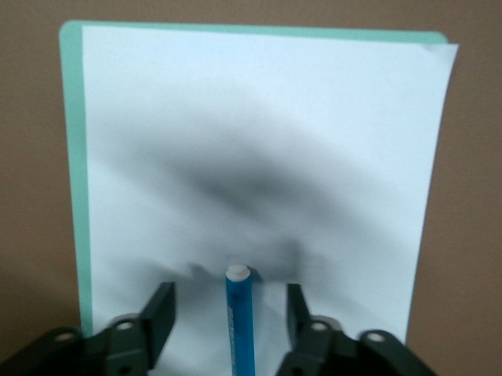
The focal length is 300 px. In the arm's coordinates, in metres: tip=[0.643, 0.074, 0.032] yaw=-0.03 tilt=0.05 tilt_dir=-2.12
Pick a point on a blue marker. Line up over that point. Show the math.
Blue marker: at (239, 301)
Where the gripper would land: (235, 280)
Error right in the picture: about 0.001 m
Error up in the picture: about -0.013 m
Picture right, in the arm's axes = (cos(yaw), sin(yaw)) = (cos(-0.03), sin(-0.03)) = (1.000, -0.030)
Picture up, in the arm's axes = (-sin(yaw), cos(yaw)) = (0.030, 1.000)
Move = error right * picture right + error up * picture up = 0.001 * (1.000, -0.030) + (-0.013) * (0.030, 1.000) = (0.001, -0.013) m
Target = tip + move = (0.643, 0.074) + (0.001, -0.013) = (0.644, 0.061) m
Length of the move = sqrt(0.001^2 + (-0.013)^2) = 0.013 m
Lined up already (within 0.02 m)? 0.013 < 0.02, so yes
